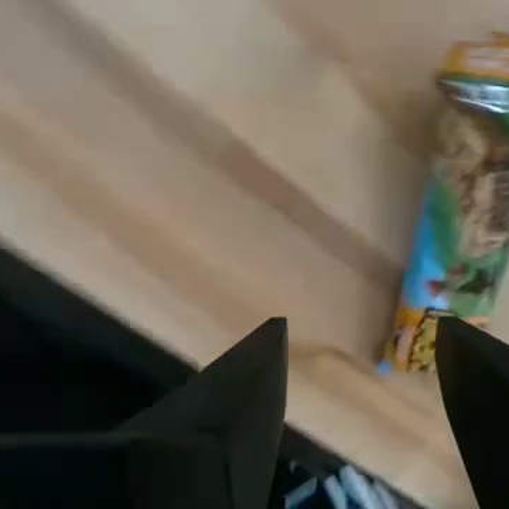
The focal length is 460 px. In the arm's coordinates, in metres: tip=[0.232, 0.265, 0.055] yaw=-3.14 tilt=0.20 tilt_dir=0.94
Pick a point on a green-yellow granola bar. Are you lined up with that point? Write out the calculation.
Green-yellow granola bar: pixel (480, 212)
Going straight down, the gripper lands at: (368, 217)
Offset right in the image ~ 0.035 m
Offset up in the image ~ 0.011 m
Image right, in the arm's axes = (cos(yaw), sin(yaw)) = (cos(-3.14), sin(-3.14)) = (-1.000, -0.002)
Image up, in the arm's axes = (-sin(yaw), cos(yaw)) = (0.002, -1.000)
Move = offset right * image right + offset up * image up = 0.035 * (-1.000, -0.002) + 0.011 * (0.002, -1.000) = (-0.035, -0.011) m
Goal = tip + move = (0.232, 0.265) + (-0.035, -0.011) = (0.197, 0.254) m
Length of the move = sqrt((-0.035)**2 + (-0.011)**2) = 0.037 m
Lined up (within 0.02 m)? 0.037 >= 0.02, so no
